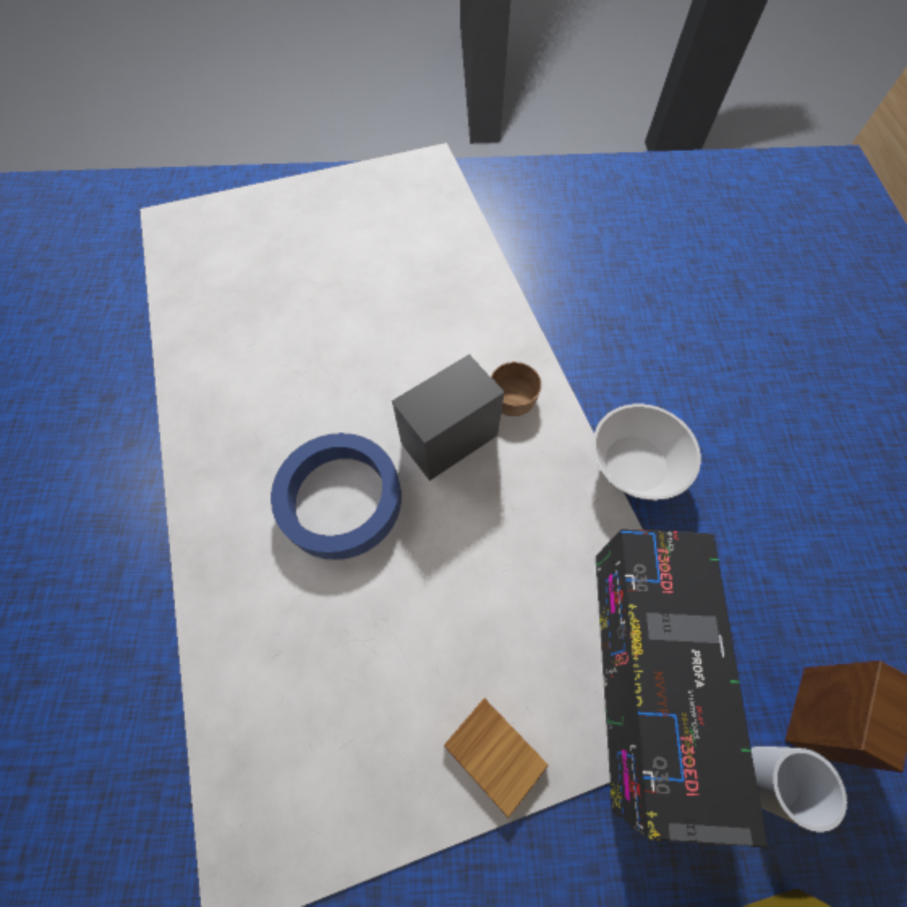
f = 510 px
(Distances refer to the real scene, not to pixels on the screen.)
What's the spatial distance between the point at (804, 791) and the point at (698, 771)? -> 11.5cm
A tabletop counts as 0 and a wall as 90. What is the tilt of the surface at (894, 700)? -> 0°
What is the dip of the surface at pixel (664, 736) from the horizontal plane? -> 0°
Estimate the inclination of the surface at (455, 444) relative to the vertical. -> 0°
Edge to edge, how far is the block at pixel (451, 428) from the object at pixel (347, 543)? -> 1.9cm
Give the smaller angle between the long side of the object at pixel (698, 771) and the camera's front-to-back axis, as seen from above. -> 4°
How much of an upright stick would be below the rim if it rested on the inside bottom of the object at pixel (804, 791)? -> 4.0cm
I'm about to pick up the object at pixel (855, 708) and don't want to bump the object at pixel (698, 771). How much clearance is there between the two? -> 6.1cm
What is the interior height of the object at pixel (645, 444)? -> 2.7cm
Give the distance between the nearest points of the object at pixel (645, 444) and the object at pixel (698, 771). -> 3.8cm
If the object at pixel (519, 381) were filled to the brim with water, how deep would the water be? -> 2.0cm
